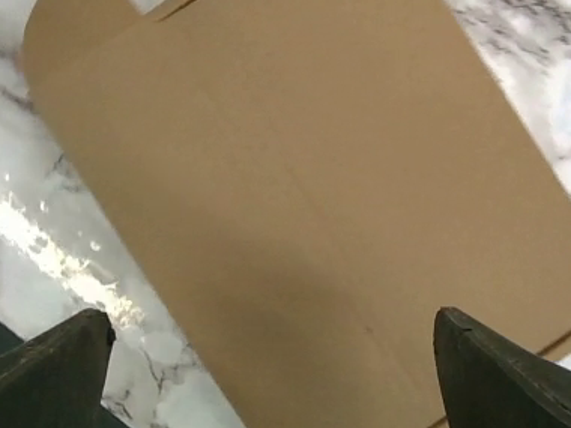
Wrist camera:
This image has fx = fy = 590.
(1) Can you tell me the distance from the gripper's fingers to the cardboard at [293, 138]?
Solution: 7.8 cm
